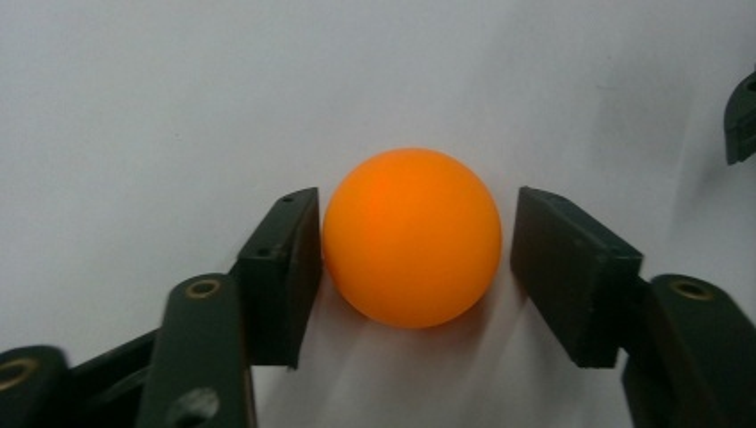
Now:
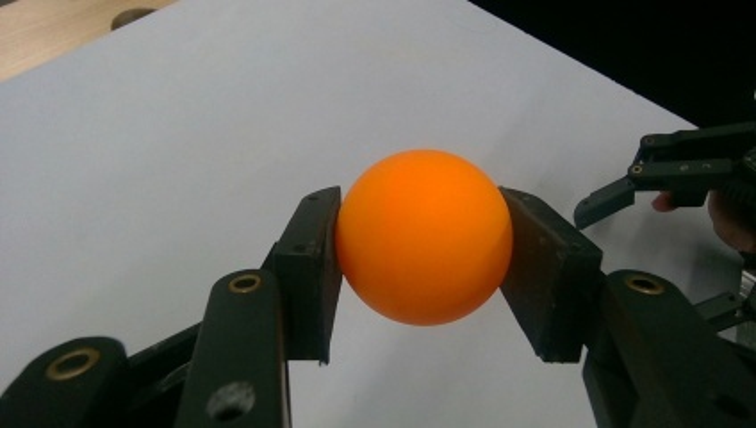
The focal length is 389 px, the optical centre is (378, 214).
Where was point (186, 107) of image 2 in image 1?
out of view
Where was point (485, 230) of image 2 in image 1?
moved
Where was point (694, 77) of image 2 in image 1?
out of view
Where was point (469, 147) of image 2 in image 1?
[430, 46]
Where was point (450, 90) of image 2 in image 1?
out of view
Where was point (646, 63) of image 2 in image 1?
out of view
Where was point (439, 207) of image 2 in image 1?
moved
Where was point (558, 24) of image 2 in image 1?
out of view
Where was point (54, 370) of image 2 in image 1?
on the gripper
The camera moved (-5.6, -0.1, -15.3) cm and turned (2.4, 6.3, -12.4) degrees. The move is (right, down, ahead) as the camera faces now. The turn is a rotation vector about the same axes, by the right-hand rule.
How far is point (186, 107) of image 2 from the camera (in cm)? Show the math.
Match in image 1: out of view, so can't triangulate
Depth by eye ≈ 27.3 cm
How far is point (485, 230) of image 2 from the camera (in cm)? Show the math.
Match in image 1: it moved, so can't triangulate
Depth by eye ≈ 8.4 cm
